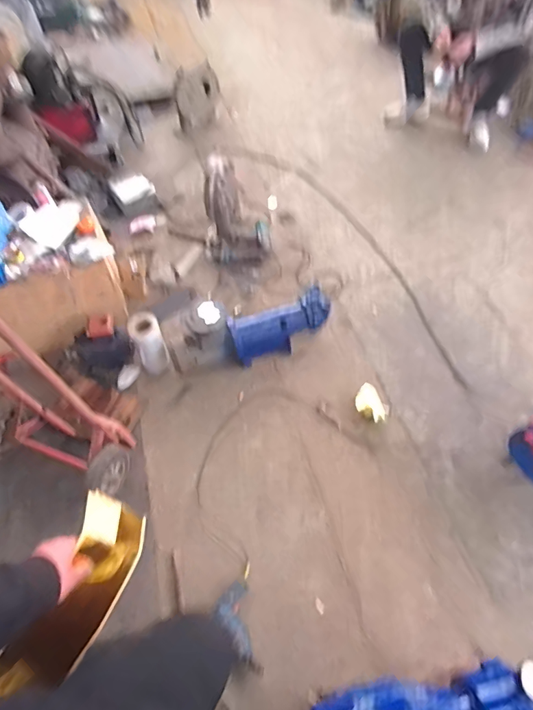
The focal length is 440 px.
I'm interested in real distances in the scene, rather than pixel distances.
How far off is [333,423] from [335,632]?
0.718 m

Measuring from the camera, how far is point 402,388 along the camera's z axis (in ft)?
5.845

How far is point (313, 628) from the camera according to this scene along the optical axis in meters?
1.316

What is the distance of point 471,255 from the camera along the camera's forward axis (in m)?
2.274

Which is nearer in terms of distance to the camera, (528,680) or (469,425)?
(528,680)

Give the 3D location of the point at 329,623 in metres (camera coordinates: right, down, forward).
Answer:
(0.197, 0.843, 1.314)

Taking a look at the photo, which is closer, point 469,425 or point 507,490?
point 507,490

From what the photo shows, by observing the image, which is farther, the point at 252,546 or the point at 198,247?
the point at 198,247

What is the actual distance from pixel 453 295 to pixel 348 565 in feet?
4.408

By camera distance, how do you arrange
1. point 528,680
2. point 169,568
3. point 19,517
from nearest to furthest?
point 528,680 < point 169,568 < point 19,517

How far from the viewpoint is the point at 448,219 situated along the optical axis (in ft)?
7.885

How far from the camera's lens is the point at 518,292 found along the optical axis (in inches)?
84.00

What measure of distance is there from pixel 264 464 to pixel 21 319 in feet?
3.581

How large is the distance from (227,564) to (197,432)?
52.1 centimetres

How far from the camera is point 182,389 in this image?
5.915ft

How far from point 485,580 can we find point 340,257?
5.120 feet

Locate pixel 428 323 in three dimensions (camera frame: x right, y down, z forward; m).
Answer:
(0.726, -0.134, 2.022)

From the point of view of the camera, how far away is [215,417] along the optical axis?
5.742ft

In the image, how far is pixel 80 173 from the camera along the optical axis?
245.2 cm

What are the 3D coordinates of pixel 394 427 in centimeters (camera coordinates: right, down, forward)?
(49.0, 28.2, 168.3)

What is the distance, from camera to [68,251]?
66.09 inches

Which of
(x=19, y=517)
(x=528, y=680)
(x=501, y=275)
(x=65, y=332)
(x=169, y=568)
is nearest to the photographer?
(x=528, y=680)

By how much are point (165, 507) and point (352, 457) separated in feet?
2.359
